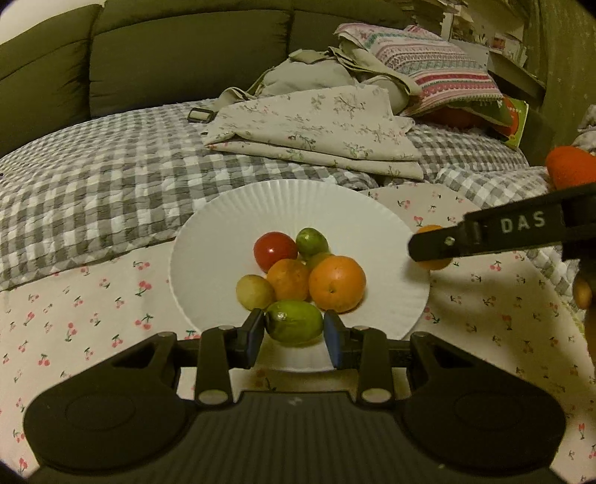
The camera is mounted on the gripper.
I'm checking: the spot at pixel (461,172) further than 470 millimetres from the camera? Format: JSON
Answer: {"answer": false}
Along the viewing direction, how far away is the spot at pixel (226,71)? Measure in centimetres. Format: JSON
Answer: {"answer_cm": 58.5}
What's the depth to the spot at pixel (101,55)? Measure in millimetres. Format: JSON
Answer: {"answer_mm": 466}
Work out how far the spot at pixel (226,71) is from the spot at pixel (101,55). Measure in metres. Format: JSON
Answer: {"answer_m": 0.375}
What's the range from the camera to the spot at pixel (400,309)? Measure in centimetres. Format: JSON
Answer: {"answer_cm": 18.6}
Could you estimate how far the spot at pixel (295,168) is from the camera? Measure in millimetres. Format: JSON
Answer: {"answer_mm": 325}
